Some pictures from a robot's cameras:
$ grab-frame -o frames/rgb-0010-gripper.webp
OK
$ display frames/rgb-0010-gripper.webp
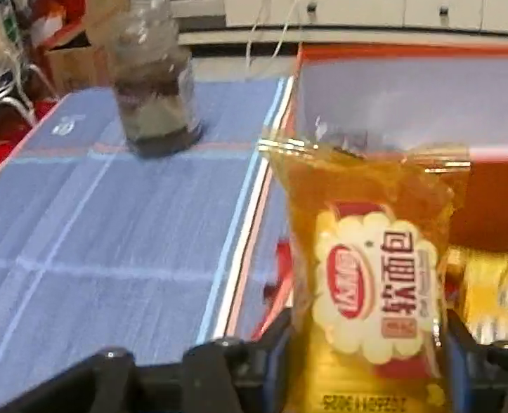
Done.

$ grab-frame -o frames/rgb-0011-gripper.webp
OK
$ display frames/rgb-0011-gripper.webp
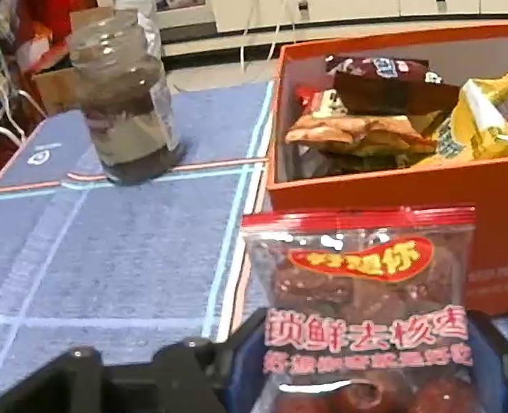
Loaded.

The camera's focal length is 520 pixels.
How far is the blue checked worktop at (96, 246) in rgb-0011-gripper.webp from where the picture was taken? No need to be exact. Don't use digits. thirty-nine centimetres
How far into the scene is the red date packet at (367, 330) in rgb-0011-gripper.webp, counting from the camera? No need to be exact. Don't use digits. thirteen centimetres
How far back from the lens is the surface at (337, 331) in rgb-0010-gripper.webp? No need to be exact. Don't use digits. twelve centimetres
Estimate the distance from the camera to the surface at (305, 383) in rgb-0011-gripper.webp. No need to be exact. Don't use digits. thirteen centimetres
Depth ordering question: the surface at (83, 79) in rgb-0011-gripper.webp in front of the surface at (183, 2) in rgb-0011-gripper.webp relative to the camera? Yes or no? yes
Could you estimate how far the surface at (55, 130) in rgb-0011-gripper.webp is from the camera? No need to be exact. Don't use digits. fifty-nine centimetres
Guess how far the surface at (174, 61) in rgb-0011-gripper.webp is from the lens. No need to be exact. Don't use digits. one hundred seventy-three centimetres
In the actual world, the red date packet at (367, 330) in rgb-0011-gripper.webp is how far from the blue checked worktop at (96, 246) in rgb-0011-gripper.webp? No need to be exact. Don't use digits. thirty centimetres
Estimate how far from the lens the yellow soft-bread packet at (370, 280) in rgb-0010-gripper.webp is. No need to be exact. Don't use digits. thirteen centimetres
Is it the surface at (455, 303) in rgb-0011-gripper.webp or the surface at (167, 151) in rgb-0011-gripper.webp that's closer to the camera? the surface at (455, 303) in rgb-0011-gripper.webp
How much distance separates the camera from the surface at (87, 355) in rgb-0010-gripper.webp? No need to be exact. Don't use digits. thirty-three centimetres
